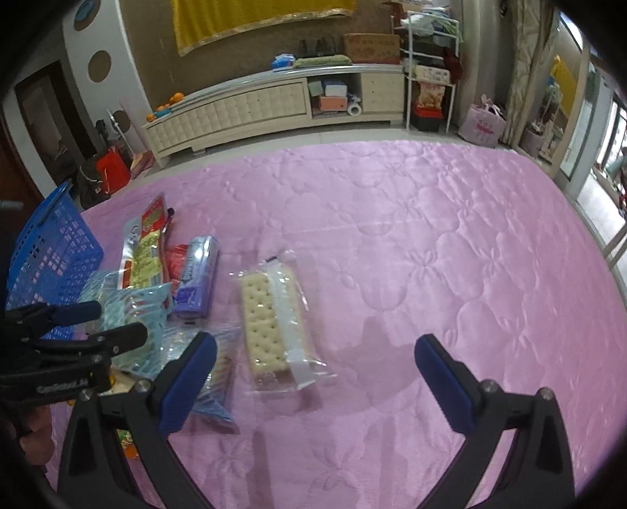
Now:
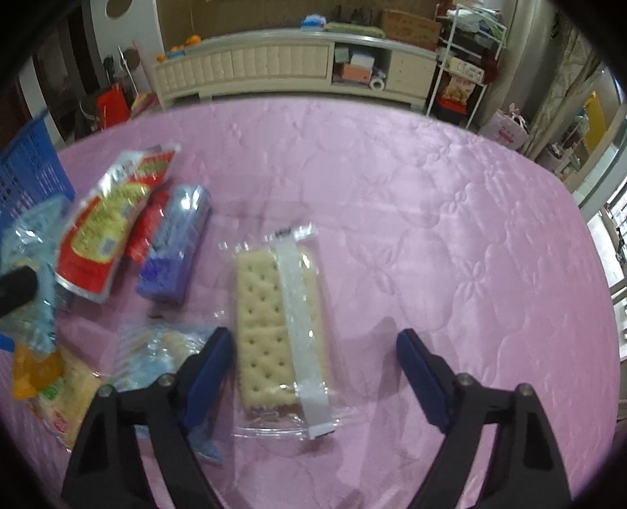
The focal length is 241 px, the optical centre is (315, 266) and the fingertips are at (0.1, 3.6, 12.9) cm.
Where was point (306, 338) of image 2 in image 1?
[290, 323]
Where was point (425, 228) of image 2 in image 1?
[381, 235]
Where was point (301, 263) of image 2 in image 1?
[284, 276]
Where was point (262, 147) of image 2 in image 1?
[251, 198]
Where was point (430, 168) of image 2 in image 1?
[386, 185]
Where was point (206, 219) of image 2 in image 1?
[217, 257]
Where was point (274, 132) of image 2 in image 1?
[259, 183]
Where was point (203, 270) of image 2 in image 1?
[219, 293]
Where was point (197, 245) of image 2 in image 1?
[213, 276]
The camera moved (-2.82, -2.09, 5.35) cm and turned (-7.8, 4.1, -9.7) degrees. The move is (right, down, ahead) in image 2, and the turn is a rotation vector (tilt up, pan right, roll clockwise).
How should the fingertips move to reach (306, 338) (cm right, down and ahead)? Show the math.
Match in image 1: (290, 323)
Lens distortion: small
With the camera's turn undone = (290, 323) rotated by (7.8, -4.1, 9.7) degrees = (267, 283)
Shift in y = 283 − 338 = -55 px
Pixels from centre = 283 − 266 = 17 px
Depth = (focal length × move down − pixels from centre × move ahead) / shift = (241 × (-2.09) − 17 × 5.35) / (-55) = (-503.69 − 90.95) / (-55) = -594.64 / (-55) = 10.8 cm
Right of the camera = (x − centre x) × depth / focal length = (306 − 315) × 10.8 / 241 = -0.4 cm
Down from the camera = (y − centre y) × depth / focal length = (338 − 266) × 10.8 / 241 = 3.2 cm
Offset = (right, down, depth) − fingertips = (-0.4, 3.2, 10.8) − (0.1, 3.6, 12.9) = (-0.5, -0.4, -2.1) cm
Between the fingers? yes
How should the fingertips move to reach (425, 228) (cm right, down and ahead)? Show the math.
Match in image 1: (381, 235)
Lens distortion: too large to triangulate
Depth ≈ 15.9 cm
Right of the camera ≈ 7.9 cm
Down from the camera ≈ -2.8 cm
Offset = (right, down, depth) − fingertips = (7.9, -2.8, 15.9) − (0.1, 3.6, 12.9) = (7.8, -6.4, 3.0) cm
Between the fingers? no
